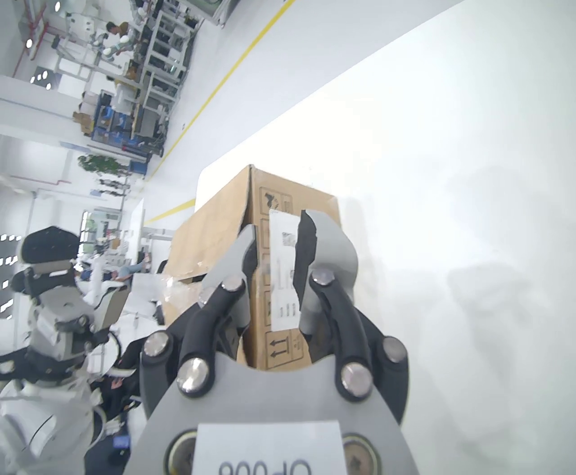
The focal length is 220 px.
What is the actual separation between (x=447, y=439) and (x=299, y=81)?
6.250 feet

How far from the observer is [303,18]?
1642 mm

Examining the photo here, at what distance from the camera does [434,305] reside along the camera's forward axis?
0.756 ft

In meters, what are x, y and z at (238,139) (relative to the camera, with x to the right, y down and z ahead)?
(-0.434, -0.912, 2.182)

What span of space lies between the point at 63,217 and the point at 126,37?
4.73 metres

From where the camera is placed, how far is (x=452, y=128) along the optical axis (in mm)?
252

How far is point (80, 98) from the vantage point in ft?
15.58

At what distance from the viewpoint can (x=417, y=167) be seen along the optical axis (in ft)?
0.91

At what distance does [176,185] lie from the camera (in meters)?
3.61

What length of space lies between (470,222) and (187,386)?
0.956 feet

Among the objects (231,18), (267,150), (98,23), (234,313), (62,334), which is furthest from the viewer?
(98,23)

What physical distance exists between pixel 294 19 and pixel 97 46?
448.2 centimetres

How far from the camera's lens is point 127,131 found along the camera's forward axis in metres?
5.07

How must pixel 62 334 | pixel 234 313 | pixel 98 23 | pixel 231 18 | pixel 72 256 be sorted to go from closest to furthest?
pixel 234 313 → pixel 62 334 → pixel 72 256 → pixel 231 18 → pixel 98 23

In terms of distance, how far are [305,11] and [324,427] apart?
95.06 inches

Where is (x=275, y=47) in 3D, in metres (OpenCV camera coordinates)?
(-0.043, -1.677, 1.903)

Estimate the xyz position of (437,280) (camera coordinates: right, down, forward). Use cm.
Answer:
(17.9, 5.9, 23.4)

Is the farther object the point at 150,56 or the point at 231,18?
the point at 150,56

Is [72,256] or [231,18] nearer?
[72,256]

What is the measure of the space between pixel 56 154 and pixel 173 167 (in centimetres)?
407.1

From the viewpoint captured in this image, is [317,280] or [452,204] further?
[452,204]

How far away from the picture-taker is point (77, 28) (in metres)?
3.90

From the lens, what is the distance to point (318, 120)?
445mm
